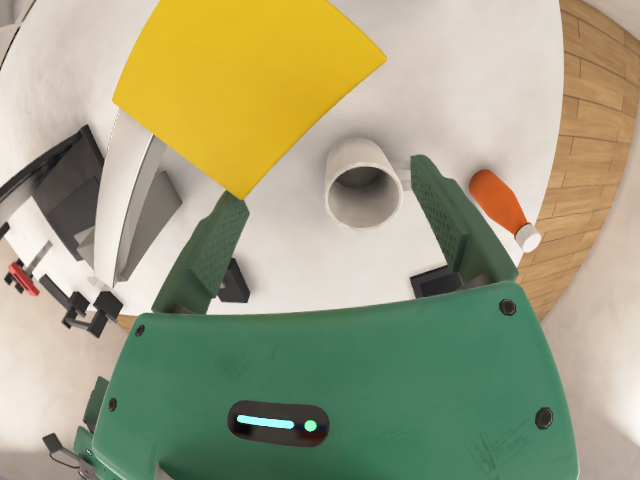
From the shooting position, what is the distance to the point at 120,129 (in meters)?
0.092

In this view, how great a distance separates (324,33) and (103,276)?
28.2cm

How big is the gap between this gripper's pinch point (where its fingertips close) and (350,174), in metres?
0.159

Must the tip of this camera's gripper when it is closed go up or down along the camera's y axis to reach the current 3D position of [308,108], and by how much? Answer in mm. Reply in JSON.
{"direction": "up", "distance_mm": 17}

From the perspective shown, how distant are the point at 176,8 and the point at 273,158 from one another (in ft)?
0.263

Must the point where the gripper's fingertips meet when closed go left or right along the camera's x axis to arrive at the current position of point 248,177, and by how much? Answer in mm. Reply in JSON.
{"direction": "left", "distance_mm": 34}

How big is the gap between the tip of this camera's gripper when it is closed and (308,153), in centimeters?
15.6

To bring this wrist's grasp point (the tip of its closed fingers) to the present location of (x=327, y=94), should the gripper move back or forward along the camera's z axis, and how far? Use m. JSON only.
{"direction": "back", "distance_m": 0.064}

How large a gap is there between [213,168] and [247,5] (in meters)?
0.071

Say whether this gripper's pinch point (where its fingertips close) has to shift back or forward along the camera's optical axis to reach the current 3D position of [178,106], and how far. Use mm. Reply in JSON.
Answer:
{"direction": "back", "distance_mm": 63}

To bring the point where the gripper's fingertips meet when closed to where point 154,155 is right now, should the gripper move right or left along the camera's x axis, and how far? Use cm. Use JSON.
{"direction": "left", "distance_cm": 10.1}

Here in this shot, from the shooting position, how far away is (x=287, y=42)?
6.5 centimetres

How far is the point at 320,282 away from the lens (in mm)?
437

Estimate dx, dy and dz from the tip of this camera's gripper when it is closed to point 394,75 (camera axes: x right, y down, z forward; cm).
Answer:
(7.8, -14.5, 7.0)

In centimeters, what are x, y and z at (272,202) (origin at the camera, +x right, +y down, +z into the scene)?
(-6.6, -5.2, 32.9)

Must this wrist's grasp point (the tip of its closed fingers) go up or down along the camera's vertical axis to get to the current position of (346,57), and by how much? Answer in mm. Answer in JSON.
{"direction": "up", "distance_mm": 32}

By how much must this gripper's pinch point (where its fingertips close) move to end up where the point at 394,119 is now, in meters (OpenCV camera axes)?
(0.083, -0.105, 0.104)

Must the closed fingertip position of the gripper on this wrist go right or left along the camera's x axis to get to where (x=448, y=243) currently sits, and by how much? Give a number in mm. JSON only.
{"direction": "right", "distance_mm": 49}

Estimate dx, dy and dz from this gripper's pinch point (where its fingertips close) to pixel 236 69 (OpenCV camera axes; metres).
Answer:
(-0.033, -0.031, -0.071)

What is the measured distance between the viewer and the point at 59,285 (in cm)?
59.5
